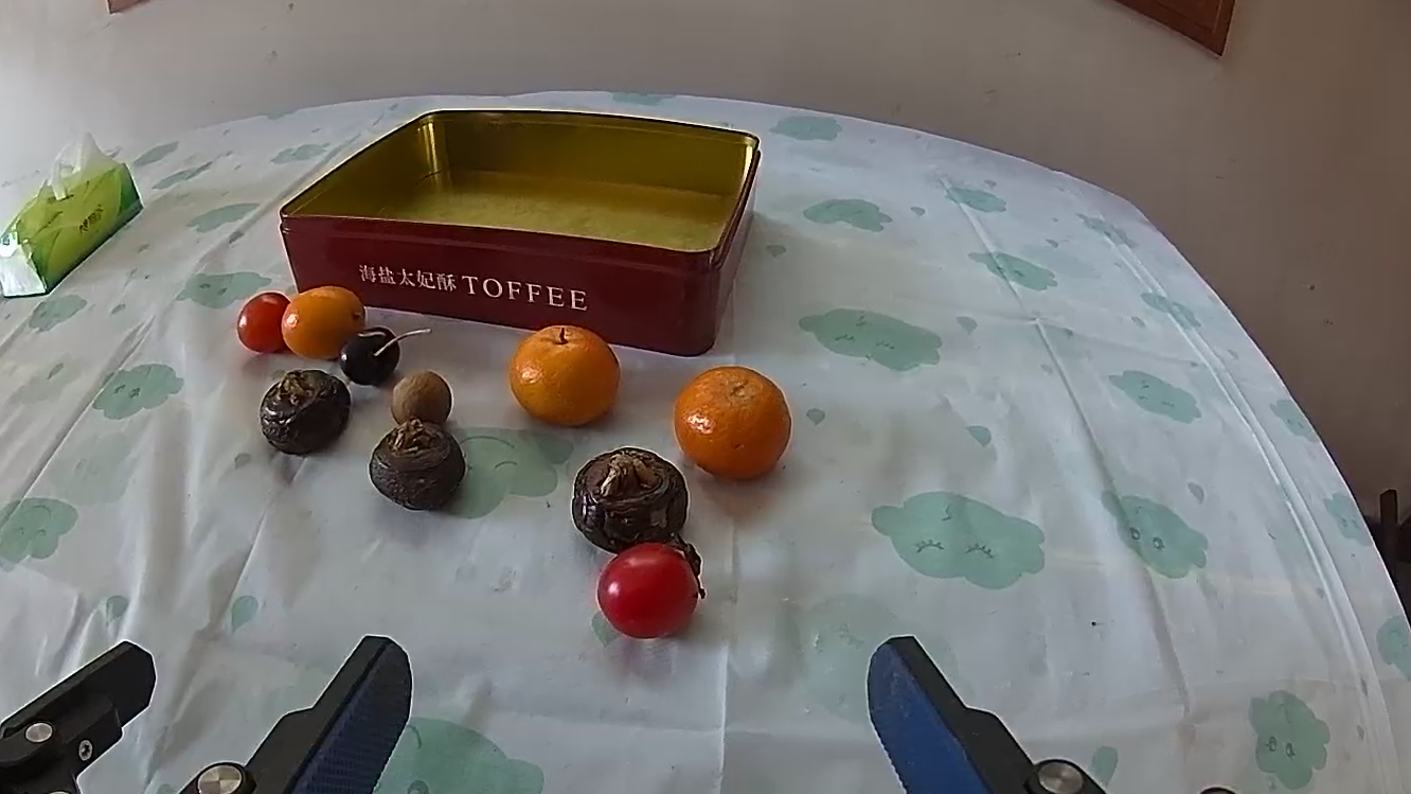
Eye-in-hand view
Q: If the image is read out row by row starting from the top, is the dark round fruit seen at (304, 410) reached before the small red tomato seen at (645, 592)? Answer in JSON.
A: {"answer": "yes"}
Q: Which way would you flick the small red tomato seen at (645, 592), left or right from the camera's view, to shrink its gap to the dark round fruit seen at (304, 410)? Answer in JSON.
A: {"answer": "left"}
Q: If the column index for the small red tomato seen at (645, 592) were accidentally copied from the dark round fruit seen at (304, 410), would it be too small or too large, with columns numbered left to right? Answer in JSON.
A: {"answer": "too small"}
